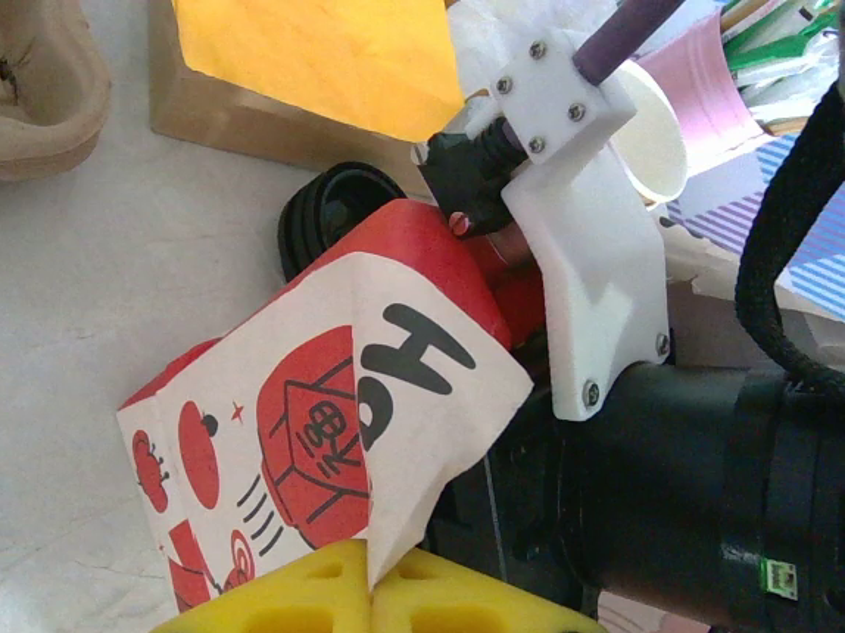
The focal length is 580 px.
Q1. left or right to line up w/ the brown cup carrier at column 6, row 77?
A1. left

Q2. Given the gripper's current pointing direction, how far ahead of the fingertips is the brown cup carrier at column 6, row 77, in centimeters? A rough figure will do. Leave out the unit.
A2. 22

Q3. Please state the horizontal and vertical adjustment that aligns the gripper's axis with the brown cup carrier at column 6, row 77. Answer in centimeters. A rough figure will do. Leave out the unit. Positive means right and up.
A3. -16, 7

